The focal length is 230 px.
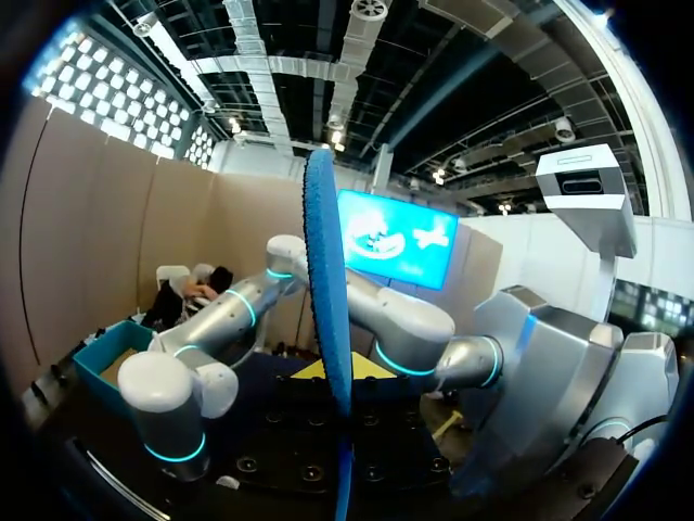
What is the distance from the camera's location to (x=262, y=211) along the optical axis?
232.7 centimetres

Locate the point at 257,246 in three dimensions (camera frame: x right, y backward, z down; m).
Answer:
(-0.953, -2.362, -0.208)

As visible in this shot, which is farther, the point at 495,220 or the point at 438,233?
the point at 495,220

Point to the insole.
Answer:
(328,327)

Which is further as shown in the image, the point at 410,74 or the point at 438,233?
the point at 410,74

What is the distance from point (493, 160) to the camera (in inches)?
180.96

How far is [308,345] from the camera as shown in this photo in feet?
8.120

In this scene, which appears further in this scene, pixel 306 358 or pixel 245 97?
pixel 245 97

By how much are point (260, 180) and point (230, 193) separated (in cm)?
41.2

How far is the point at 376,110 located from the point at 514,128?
10.923ft

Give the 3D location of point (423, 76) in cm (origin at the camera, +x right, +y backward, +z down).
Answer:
(151.2, -311.0, -366.3)

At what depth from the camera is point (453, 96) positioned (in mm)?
2993

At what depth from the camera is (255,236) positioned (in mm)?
2354

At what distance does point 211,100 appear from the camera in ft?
13.726

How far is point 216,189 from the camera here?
2.341 meters

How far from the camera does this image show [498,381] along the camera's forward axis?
0.381 metres

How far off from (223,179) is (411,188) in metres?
6.264

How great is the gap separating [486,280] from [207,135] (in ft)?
27.434
